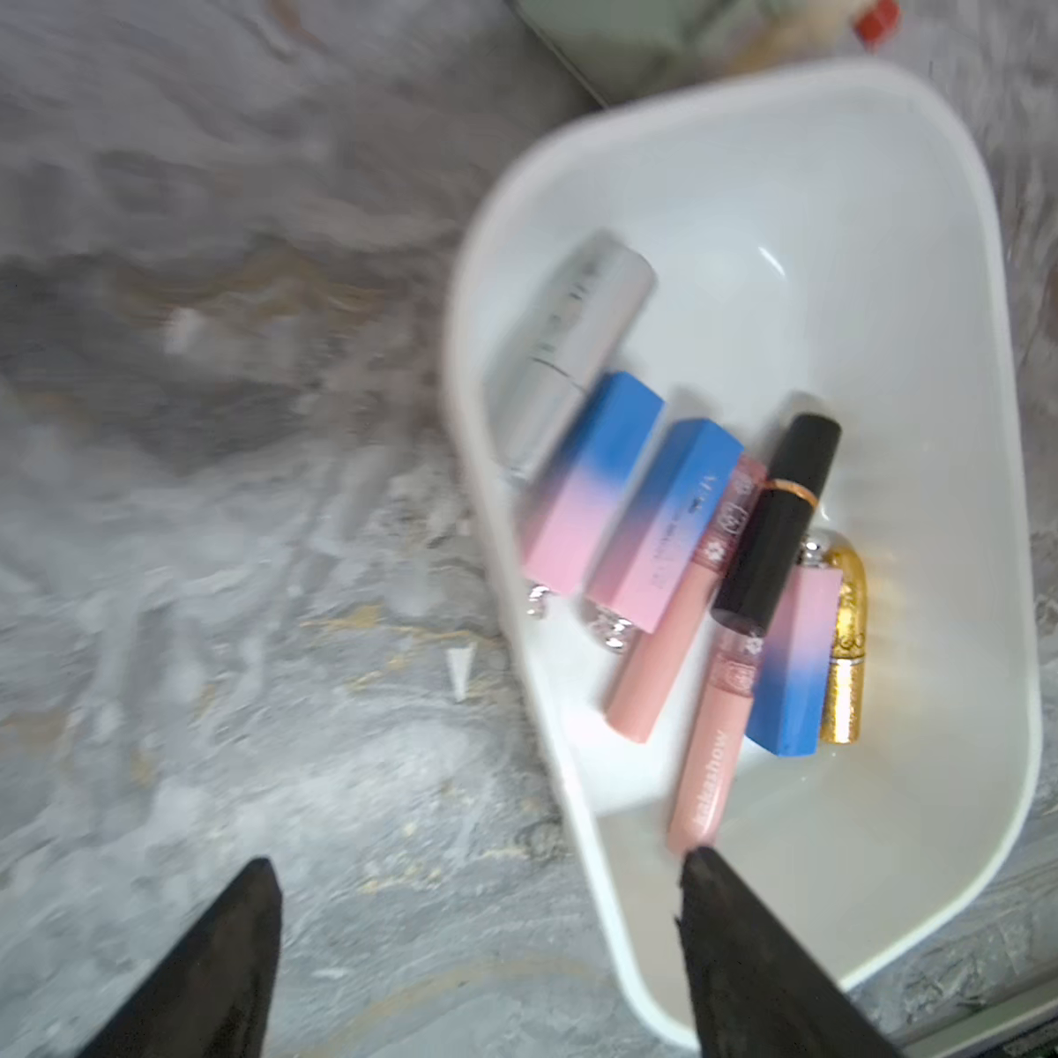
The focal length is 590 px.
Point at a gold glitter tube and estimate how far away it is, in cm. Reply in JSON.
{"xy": [841, 718], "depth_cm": 23.4}
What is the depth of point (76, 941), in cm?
18.2
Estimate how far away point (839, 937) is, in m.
0.209
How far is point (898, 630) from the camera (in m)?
0.227
